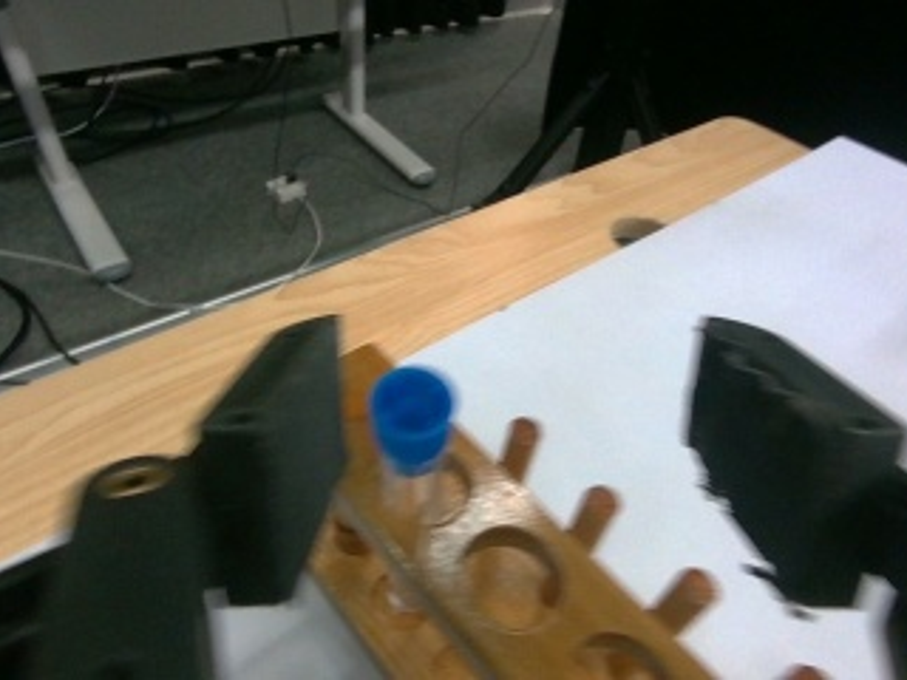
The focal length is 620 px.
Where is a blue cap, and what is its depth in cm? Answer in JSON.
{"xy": [412, 426], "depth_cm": 11.8}
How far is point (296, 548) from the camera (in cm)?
7.7
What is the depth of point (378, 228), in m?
1.416
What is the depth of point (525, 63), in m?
2.182
